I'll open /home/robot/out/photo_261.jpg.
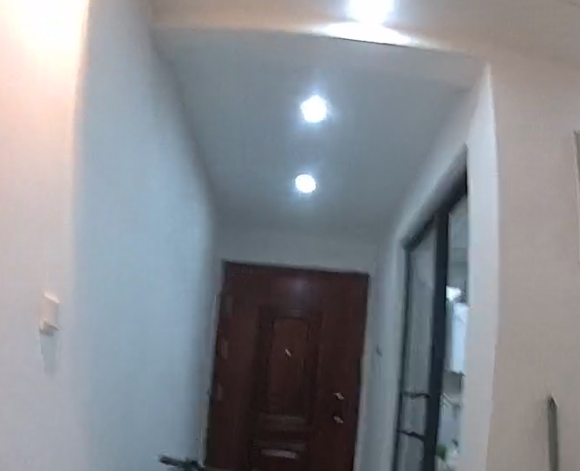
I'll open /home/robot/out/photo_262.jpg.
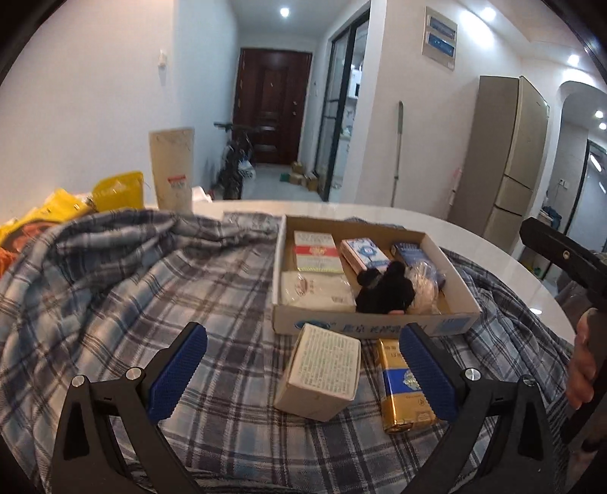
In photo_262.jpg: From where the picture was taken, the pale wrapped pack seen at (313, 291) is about 0.8 ft away.
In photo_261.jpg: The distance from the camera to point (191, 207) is 9.8 ft.
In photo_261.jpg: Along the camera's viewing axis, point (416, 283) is 10.2 ft out.
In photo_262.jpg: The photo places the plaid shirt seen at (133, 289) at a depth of 0.7 ft.
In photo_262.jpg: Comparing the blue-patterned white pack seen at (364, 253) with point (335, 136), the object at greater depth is point (335, 136).
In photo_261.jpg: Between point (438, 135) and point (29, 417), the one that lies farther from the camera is point (438, 135).
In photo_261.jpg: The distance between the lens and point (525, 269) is 5.1 ft.
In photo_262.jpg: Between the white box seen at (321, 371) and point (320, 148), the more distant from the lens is point (320, 148).
